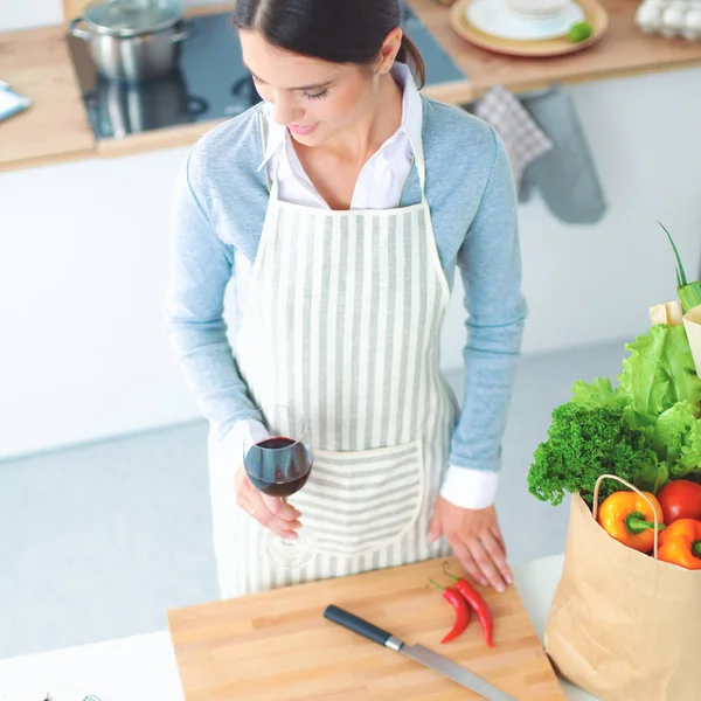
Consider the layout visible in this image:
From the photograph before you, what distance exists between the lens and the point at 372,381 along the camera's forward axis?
4.54ft

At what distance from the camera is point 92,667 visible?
1.26m

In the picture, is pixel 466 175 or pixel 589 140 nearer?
pixel 466 175

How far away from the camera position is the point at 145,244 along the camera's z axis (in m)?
2.59

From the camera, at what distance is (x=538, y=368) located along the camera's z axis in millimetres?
3156

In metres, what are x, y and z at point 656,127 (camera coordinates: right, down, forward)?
(0.81, -0.59, 2.78)

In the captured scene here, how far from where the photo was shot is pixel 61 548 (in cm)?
266

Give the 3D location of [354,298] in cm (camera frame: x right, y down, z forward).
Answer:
(1, -7, 131)

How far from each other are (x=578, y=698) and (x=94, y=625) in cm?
154

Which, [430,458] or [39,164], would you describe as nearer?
[430,458]

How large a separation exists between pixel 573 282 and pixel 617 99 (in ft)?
1.86

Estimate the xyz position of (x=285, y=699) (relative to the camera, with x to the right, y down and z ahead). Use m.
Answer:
(-0.07, 0.40, 1.21)

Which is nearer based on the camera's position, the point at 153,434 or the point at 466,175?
the point at 466,175

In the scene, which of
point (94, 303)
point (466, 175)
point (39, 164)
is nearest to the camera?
point (466, 175)

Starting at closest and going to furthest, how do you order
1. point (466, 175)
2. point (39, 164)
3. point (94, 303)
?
point (466, 175) < point (39, 164) < point (94, 303)

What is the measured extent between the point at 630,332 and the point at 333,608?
2.21 m

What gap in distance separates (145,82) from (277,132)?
4.46ft

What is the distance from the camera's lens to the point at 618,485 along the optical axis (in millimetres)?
1051

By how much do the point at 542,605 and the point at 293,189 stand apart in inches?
24.2

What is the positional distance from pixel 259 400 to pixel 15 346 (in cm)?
147

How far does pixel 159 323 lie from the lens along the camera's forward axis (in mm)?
2756

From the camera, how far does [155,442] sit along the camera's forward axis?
9.75 ft

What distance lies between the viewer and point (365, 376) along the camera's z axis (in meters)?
1.38
